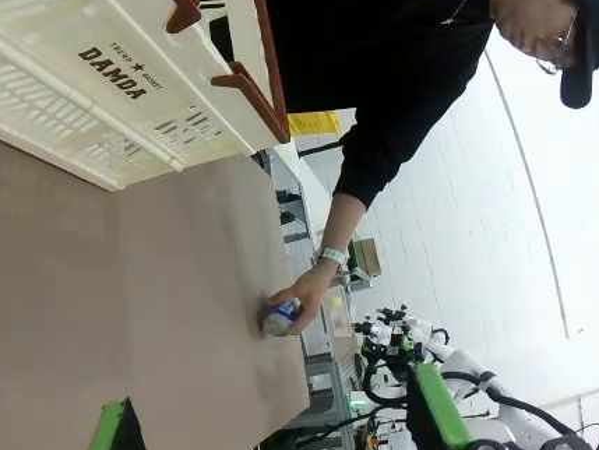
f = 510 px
The basket at (20, 52) — depth in m? Digits only. Answer: 0.27
Are the camera and point (243, 133) separated by more than 0.9 m? Write 1 for yes and 0 for no. Answer: 0
How far is the basket at (20, 52) from point (400, 232) in m? Digits only. Answer: 3.79
Verify: point (514, 165) has smaller depth from the camera than point (341, 425). Write 1 for yes and 0 for no. Answer: 0
camera to point (400, 232) distance pls
(in m) Digits only. Answer: 3.93
